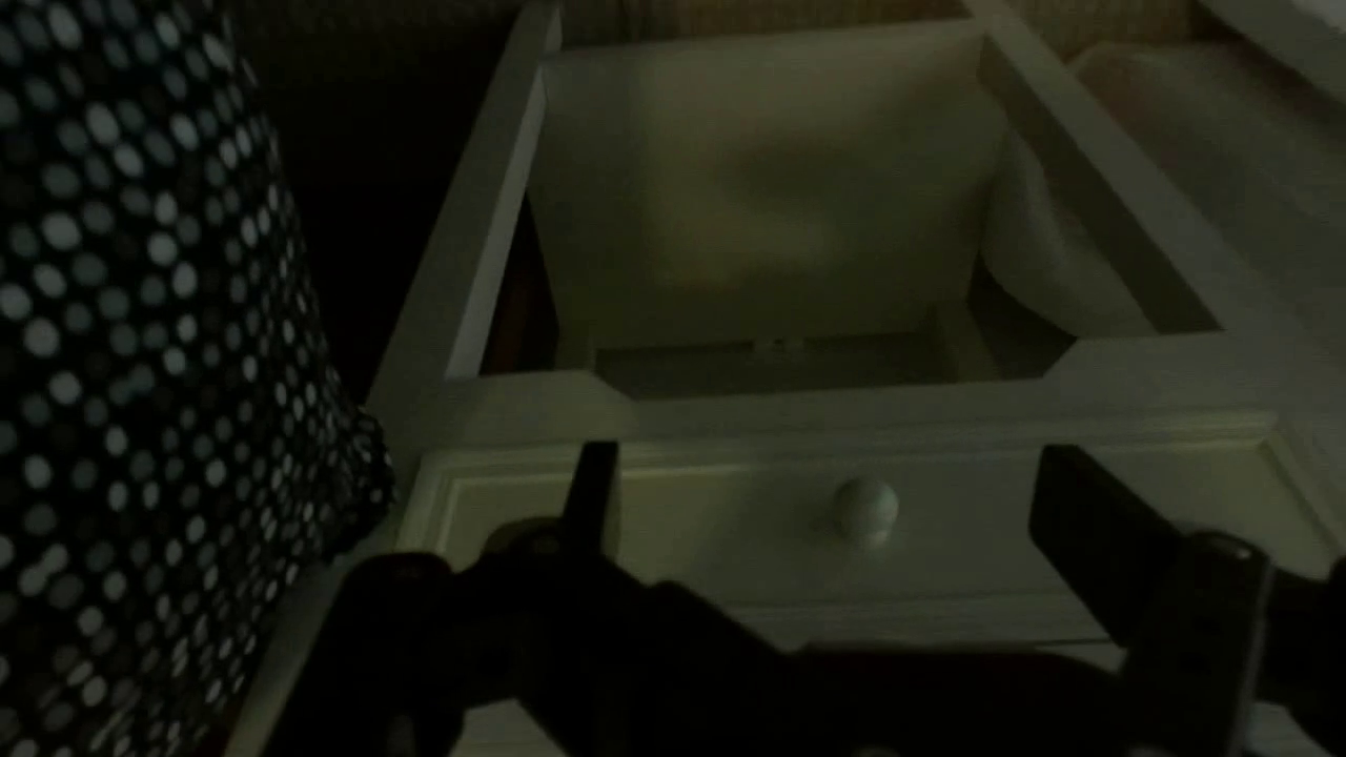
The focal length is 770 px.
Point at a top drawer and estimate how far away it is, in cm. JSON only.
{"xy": [726, 551], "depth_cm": 23.8}
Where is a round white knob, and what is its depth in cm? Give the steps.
Pixel: (865, 512)
Endpoints: (863, 475), (863, 552)
Span in pixels = 552 - 475 = 77 px
Physical span ≈ 2.4 cm
Depth = focal length * physical span / span in pixels = 770 * 2.4 / 77 = 24.0 cm
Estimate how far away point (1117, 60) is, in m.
0.570
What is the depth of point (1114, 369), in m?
0.276
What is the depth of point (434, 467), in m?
0.261
